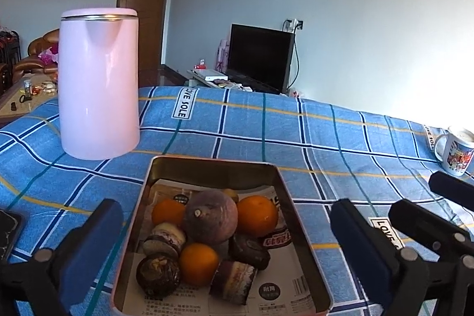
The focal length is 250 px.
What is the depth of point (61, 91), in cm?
30.5
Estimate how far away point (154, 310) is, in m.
0.154
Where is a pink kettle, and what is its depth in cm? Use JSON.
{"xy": [98, 55], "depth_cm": 29.0}
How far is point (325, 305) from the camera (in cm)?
14.0
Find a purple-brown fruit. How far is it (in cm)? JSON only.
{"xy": [210, 214], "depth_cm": 20.0}
